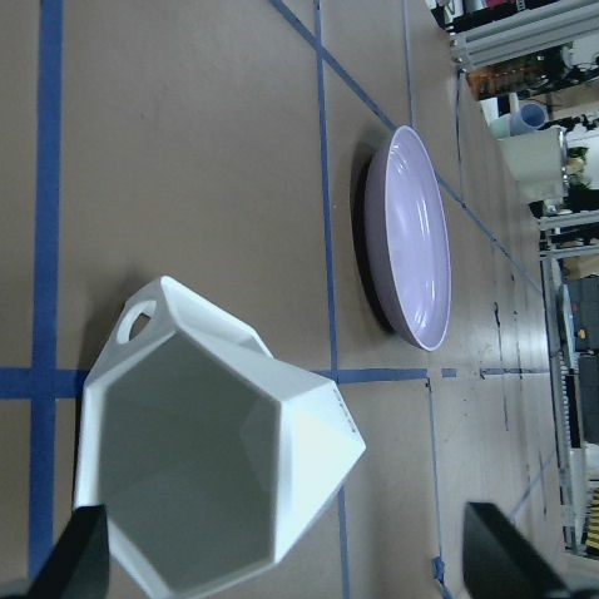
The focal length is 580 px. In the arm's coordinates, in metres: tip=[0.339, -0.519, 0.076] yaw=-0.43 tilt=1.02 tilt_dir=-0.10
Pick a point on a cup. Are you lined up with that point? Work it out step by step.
Cup: pixel (214, 490)
Where the gripper would land if lowered vertically: (246, 506)
Gap right in the picture: about -0.001 m
Gap up in the picture: about 0.004 m
Picture right, in the arm's axes = (cos(yaw), sin(yaw)) = (cos(-0.43), sin(-0.43)) = (0.909, -0.417)
Picture up, in the arm's axes = (-sin(yaw), cos(yaw)) = (0.417, 0.909)
Move = gap right * picture right + gap up * picture up = -0.001 * (0.909, -0.417) + 0.004 * (0.417, 0.909) = (0.001, 0.004) m
Goal = tip + move = (0.339, -0.519) + (0.001, 0.004) = (0.340, -0.515) m
Distance to move = sqrt(0.001^2 + 0.004^2) = 0.004 m
Lined up (within 0.02 m)? 0.004 < 0.02, so yes
